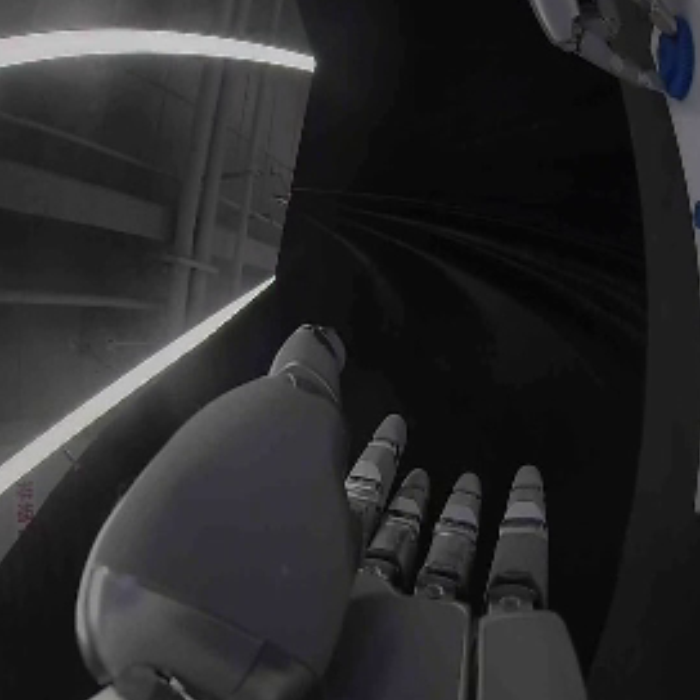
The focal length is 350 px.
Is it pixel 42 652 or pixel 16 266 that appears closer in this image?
pixel 42 652

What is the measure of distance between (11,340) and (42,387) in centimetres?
35.4

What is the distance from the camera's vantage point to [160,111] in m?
2.181

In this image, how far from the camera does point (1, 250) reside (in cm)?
136.6

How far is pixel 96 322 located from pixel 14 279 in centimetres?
67.1

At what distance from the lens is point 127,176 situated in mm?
2079

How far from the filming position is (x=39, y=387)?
1.755m

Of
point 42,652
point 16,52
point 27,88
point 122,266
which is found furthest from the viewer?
point 122,266

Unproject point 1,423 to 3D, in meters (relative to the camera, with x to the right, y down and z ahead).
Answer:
(-2.215, 0.379, 1.525)

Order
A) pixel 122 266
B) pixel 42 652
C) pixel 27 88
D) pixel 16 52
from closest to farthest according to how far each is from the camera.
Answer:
pixel 42 652
pixel 16 52
pixel 27 88
pixel 122 266

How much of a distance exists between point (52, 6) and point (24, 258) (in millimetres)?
1259

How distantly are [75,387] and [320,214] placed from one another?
79.93 inches

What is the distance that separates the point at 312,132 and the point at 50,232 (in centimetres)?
171.5

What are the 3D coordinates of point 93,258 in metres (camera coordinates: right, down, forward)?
(-1.711, -0.517, 1.953)

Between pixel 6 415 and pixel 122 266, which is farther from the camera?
pixel 122 266

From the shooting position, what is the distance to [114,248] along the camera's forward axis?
2.078 metres

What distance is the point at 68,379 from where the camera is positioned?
6.375 ft

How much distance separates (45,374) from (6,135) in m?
1.280

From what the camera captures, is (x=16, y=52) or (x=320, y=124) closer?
(x=16, y=52)

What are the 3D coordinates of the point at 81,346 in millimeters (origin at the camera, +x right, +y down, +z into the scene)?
(-1871, -31, 2011)

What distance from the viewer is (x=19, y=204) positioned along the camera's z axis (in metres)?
1.270

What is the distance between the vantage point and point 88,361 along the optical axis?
206.8 cm

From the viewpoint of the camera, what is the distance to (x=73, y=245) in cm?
180.0
